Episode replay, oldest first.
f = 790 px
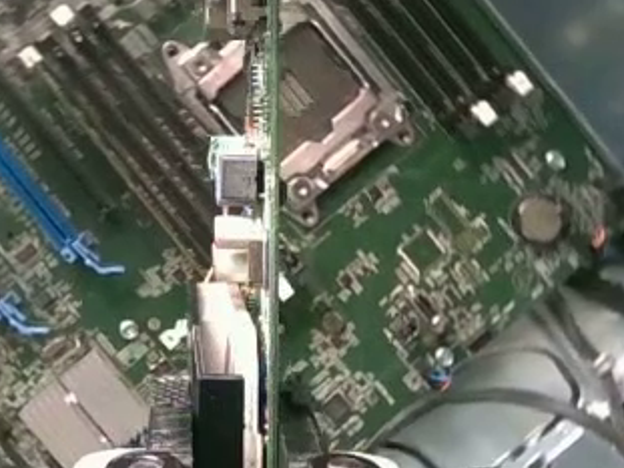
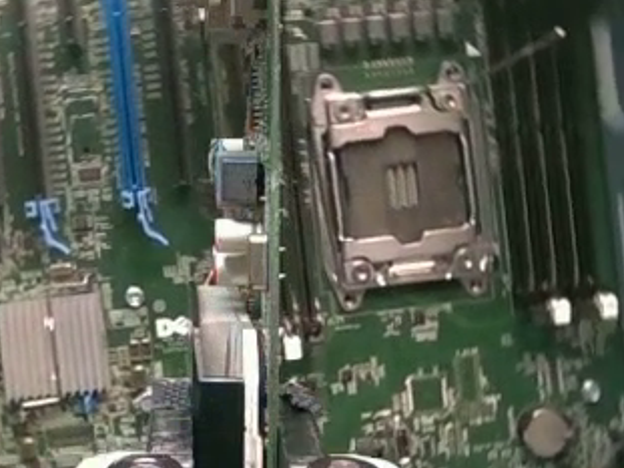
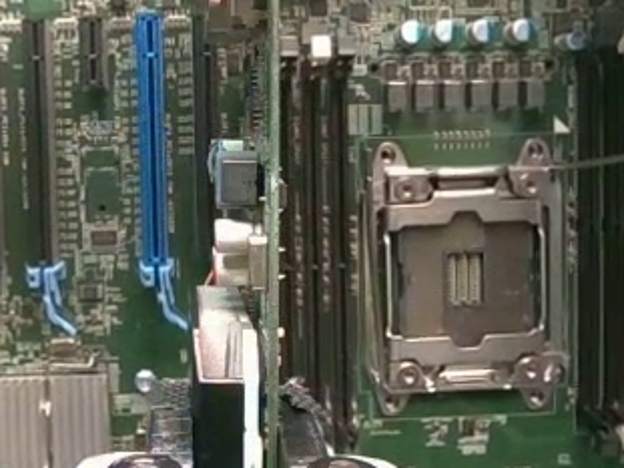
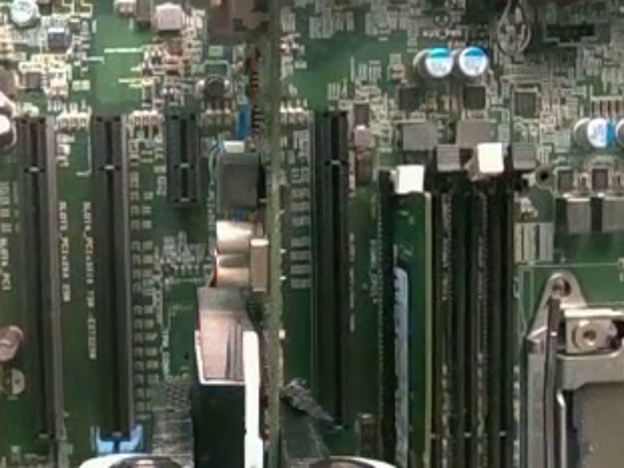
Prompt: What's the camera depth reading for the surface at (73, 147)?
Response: 21.5 centimeters

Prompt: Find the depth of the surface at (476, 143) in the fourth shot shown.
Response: 22.8 centimeters

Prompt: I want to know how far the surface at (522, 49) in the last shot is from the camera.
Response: 23.1 centimeters

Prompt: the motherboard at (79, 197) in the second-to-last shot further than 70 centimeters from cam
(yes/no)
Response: no

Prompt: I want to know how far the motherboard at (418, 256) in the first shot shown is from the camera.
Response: 36.5 centimeters

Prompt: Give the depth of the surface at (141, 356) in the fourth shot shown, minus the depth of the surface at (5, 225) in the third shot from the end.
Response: -10.3 centimeters

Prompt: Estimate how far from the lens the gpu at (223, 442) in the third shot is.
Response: 12.7 centimeters

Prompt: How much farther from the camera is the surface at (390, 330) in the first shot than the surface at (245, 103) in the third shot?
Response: 7.6 centimeters

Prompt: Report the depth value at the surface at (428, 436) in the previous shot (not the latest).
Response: 31.9 centimeters

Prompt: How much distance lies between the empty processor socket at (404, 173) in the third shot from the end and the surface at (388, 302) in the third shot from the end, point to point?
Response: 5.7 centimeters

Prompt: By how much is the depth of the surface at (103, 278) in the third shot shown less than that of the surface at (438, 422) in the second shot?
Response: 7.7 centimeters

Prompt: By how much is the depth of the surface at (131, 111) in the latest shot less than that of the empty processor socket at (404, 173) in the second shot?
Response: 13.7 centimeters

